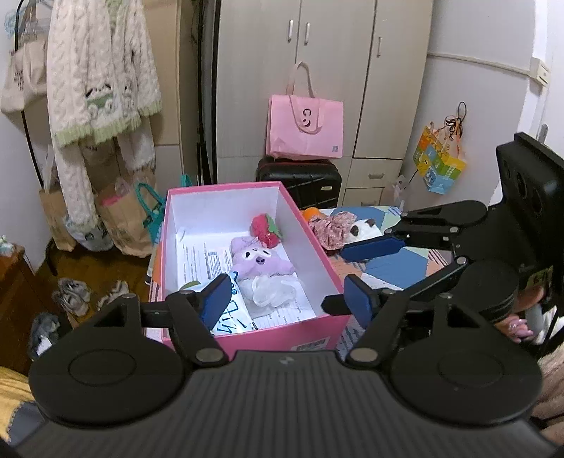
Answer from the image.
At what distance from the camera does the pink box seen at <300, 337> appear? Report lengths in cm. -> 25.8cm
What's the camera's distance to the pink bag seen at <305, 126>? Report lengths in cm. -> 102.6cm
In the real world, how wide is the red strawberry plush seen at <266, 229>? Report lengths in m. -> 0.042m
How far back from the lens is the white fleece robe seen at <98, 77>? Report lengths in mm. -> 580mm
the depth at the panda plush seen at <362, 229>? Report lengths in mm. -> 450mm
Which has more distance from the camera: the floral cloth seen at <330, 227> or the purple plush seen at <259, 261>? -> the floral cloth
